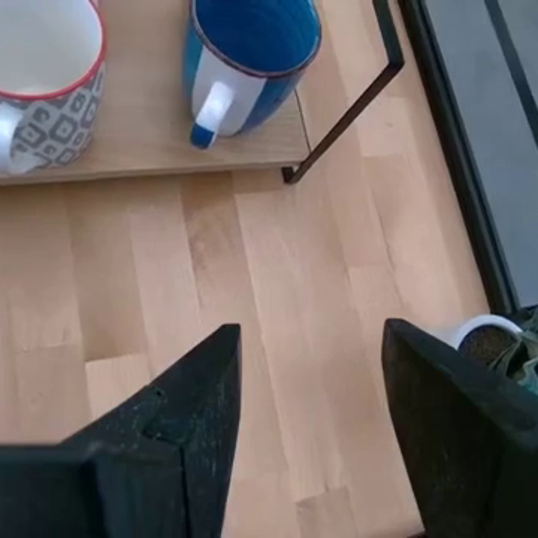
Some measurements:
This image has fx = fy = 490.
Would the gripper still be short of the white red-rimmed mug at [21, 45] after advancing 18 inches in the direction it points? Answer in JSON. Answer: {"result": false}
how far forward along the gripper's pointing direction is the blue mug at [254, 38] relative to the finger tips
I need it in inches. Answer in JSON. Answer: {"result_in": 11.3}
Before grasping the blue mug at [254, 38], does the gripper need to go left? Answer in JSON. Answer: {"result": true}
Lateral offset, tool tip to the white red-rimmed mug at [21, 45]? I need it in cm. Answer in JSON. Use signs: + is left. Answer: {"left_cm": 14.5}
